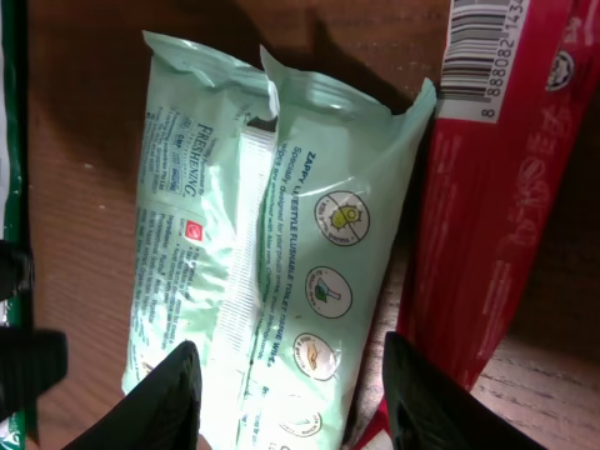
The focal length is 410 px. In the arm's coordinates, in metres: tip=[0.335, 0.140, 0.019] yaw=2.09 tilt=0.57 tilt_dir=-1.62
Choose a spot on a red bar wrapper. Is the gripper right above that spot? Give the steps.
Red bar wrapper: pixel (523, 64)
Where the gripper would land: (296, 357)
Offset right in the image ~ 0.045 m
Offset up in the image ~ 0.068 m
Image right, in the arm's axes = (cos(yaw), sin(yaw)) = (cos(2.09), sin(2.09)) = (-0.496, 0.868)
Image up, in the arm's axes = (-sin(yaw), cos(yaw)) = (-0.868, -0.496)
Move = offset right * image right + offset up * image up = 0.045 * (-0.496, 0.868) + 0.068 * (-0.868, -0.496) = (-0.081, 0.005) m
Goal = tip + move = (0.335, 0.140) + (-0.081, 0.005) = (0.254, 0.145) m
Length of the move = sqrt((-0.081)**2 + 0.005**2) = 0.081 m
Lined up (within 0.02 m)? 0.081 >= 0.02, so no
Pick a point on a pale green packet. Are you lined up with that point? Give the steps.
Pale green packet: pixel (205, 158)
Where the gripper would land: (296, 357)
Offset right in the image ~ -0.024 m
Offset up in the image ~ 0.049 m
Image right, in the arm's axes = (cos(yaw), sin(yaw)) = (cos(2.09), sin(2.09)) = (-0.496, 0.868)
Image up, in the arm's axes = (-sin(yaw), cos(yaw)) = (-0.868, -0.496)
Move = offset right * image right + offset up * image up = -0.024 * (-0.496, 0.868) + 0.049 * (-0.868, -0.496) = (-0.031, -0.045) m
Goal = tip + move = (0.335, 0.140) + (-0.031, -0.045) = (0.304, 0.095) m
Length of the move = sqrt((-0.031)**2 + (-0.045)**2) = 0.055 m
Lined up (within 0.02 m)? 0.055 >= 0.02, so no
